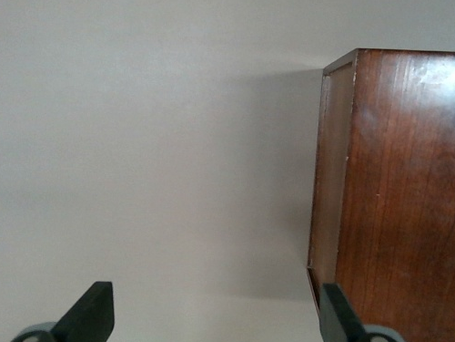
Report the distance the box at (427, 200) lies ahead of the fingertips along the gripper's heading. No need to be exact. Answer: 21 centimeters.
What is the lateral distance, with direction, from the gripper tips to the box at (427, 200)? No need to be exact. Answer: Right by 21 centimeters.
